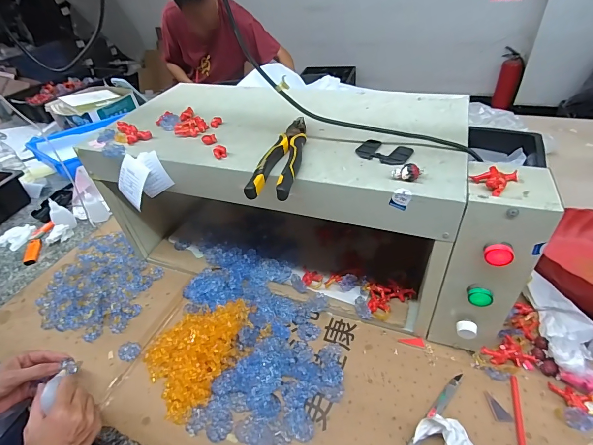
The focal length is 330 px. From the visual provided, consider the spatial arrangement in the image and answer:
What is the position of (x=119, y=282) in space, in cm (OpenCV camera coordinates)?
(-35.6, 12.0, 67.1)

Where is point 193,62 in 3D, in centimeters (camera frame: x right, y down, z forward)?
(-54.9, -85.1, 177.5)

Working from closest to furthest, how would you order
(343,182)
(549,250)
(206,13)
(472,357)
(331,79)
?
(343,182) < (472,357) < (549,250) < (331,79) < (206,13)

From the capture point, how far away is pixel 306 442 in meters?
0.438

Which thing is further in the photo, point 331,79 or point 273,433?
point 331,79

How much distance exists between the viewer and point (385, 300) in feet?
1.834

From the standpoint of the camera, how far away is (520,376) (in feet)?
1.559

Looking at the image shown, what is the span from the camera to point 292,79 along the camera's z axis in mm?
1347

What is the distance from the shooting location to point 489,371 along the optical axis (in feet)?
1.589

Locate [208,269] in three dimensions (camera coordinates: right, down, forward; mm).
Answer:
(-174, 92, 661)

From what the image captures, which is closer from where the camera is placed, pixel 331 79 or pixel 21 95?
pixel 331 79

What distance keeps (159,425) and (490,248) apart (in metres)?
0.494

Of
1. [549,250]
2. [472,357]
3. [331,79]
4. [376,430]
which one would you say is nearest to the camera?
[376,430]

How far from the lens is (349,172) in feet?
1.359

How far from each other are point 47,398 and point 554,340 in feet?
2.236

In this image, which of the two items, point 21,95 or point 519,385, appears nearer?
point 519,385

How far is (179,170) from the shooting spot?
48.3cm

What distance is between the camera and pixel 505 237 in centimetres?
36.0

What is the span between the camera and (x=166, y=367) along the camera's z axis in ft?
1.736

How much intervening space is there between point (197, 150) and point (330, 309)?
34.1cm

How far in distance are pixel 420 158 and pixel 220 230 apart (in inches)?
17.16

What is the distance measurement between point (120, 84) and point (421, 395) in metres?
1.527

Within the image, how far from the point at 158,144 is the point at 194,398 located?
387 mm
